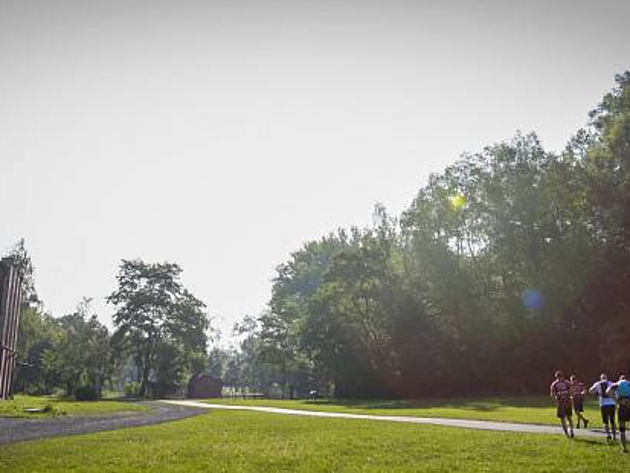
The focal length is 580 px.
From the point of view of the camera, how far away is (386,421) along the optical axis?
87.3ft

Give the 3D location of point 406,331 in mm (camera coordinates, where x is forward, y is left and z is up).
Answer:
(61304, -9505, -9952)

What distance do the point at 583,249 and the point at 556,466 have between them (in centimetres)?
4254

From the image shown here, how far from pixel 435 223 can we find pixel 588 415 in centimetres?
3683

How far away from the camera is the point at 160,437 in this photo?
1923cm

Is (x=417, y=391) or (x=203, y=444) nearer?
(x=203, y=444)

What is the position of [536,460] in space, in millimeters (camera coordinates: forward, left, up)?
(13027, -4855, -4918)

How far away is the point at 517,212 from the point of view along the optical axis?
187 feet

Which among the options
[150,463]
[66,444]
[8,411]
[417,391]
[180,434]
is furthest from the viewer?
[417,391]

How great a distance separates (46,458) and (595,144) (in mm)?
55116

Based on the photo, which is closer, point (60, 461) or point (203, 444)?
point (60, 461)

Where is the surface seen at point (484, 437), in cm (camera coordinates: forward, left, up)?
(1803, -516, -613)

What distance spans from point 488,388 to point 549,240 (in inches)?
603

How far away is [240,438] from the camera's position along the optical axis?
732 inches

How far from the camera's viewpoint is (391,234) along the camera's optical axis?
70748 mm

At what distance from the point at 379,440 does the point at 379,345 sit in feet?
157

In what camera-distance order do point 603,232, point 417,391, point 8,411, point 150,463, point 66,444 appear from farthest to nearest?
point 417,391, point 603,232, point 8,411, point 66,444, point 150,463

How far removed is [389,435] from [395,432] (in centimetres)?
126

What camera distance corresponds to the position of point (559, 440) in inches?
684

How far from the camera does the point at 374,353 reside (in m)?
64.8

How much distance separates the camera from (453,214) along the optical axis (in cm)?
6235

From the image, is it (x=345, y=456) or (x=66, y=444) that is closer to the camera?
(x=345, y=456)

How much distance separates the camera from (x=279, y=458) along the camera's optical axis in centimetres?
1352
